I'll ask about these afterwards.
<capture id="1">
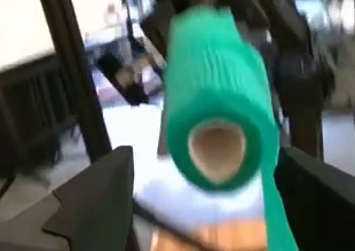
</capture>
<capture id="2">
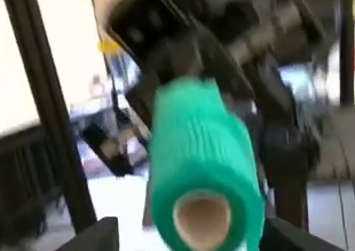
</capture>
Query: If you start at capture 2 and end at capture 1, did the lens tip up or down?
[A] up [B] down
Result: B
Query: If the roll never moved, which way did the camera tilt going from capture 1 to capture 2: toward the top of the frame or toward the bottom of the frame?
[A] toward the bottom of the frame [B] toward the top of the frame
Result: B
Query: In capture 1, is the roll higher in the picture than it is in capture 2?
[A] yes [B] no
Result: A
